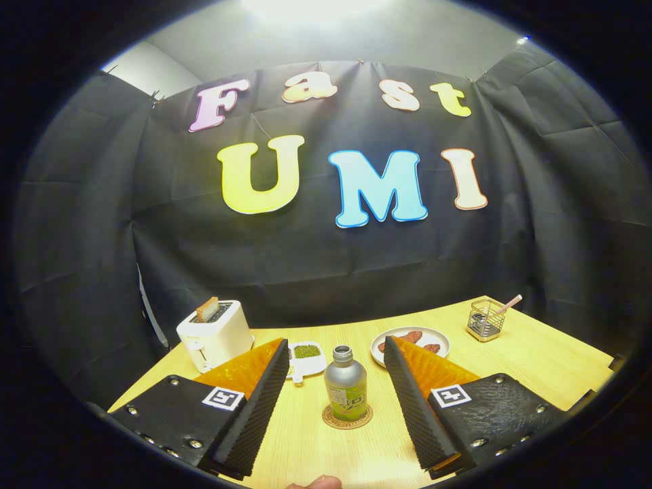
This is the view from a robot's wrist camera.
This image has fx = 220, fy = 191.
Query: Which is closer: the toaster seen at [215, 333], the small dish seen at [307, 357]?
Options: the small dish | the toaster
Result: the toaster
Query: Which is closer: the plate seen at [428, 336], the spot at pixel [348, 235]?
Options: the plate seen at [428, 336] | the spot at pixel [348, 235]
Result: the plate seen at [428, 336]
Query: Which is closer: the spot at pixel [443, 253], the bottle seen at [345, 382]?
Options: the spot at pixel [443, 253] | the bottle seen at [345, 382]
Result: the bottle seen at [345, 382]
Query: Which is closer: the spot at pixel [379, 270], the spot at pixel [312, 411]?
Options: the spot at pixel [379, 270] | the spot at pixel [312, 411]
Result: the spot at pixel [312, 411]
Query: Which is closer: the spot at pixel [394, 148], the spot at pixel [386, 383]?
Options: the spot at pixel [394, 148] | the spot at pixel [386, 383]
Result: the spot at pixel [386, 383]
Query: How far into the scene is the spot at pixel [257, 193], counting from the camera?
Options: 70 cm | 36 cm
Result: 70 cm
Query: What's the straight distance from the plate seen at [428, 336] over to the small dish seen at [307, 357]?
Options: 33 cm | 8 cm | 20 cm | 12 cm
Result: 33 cm
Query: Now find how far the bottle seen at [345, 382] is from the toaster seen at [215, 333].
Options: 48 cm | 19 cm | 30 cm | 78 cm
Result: 30 cm
